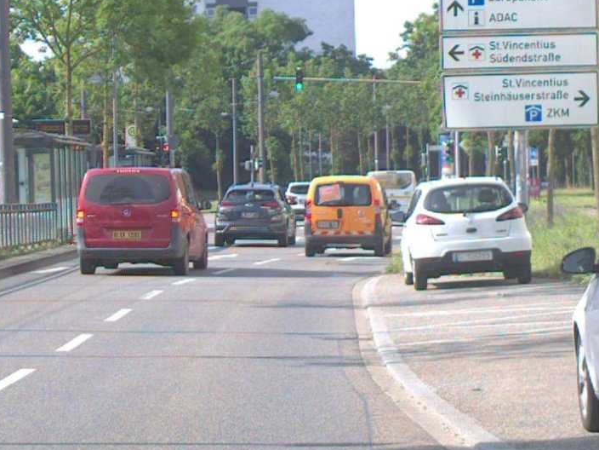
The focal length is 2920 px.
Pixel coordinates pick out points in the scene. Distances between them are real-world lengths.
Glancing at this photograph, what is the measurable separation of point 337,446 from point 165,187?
3286 cm

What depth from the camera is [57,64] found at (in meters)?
76.7

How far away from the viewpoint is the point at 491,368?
881 inches

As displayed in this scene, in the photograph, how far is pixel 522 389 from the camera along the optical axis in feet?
66.2

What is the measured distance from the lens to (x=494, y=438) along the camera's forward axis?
1697 centimetres

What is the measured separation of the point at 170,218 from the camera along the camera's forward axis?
49481 millimetres

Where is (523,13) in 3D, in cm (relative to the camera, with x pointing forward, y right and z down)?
(5070, 387, -363)

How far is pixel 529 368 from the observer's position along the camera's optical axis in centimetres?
2222

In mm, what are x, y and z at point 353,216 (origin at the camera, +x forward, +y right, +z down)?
(61001, 1128, -163)

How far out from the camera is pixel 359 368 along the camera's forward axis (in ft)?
76.4

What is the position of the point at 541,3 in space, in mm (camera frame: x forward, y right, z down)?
(50711, 4185, -3798)

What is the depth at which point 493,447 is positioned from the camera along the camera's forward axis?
16.5 metres

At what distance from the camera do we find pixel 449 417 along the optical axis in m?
18.5
